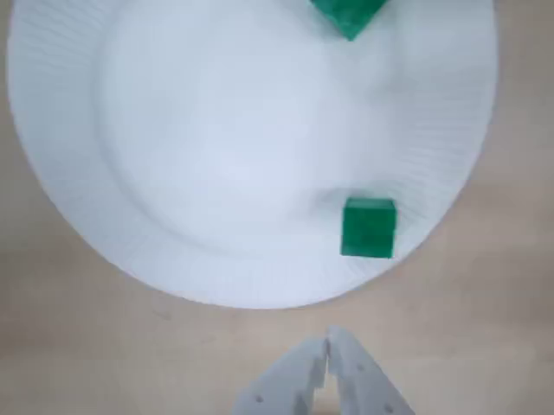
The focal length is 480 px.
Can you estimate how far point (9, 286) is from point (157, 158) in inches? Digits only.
6.1

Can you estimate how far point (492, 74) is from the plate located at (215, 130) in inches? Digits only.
4.3

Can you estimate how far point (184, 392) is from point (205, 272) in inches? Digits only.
4.3

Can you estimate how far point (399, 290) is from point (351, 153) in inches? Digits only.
2.7

